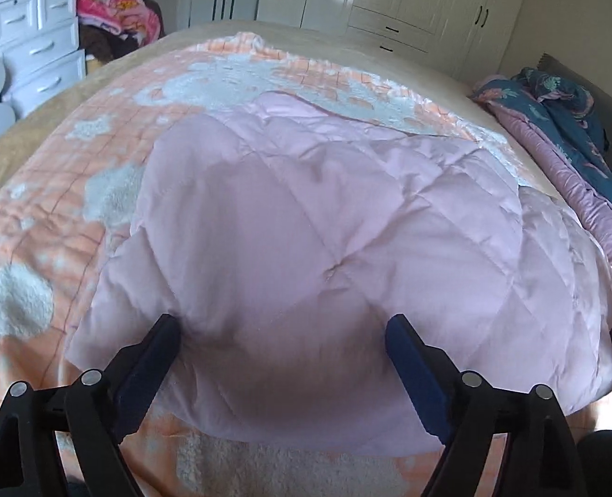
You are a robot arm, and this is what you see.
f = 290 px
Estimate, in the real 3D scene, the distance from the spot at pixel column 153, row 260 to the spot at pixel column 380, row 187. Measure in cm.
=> ~12.1 centimeters
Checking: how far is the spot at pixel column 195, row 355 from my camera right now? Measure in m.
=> ~0.099 meters
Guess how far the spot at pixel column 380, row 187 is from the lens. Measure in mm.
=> ~155 millimeters
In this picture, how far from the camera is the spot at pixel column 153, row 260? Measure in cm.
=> ~10.7 centimeters
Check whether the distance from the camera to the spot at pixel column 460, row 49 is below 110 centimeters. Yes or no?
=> no
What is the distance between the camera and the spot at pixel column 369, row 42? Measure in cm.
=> ~211.0 centimeters
